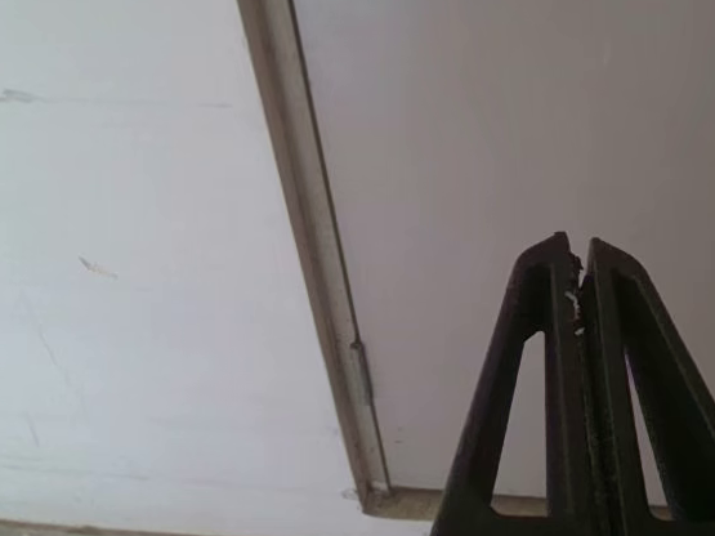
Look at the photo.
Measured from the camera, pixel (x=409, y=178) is 81 centimetres away.
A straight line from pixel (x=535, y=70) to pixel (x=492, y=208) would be 15 centimetres long.
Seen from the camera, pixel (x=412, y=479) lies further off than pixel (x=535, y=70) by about 43 centimetres.
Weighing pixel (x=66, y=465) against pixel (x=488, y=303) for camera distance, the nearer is pixel (x=488, y=303).
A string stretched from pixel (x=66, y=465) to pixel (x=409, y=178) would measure 69 centimetres.
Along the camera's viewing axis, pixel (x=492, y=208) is 81 centimetres out.
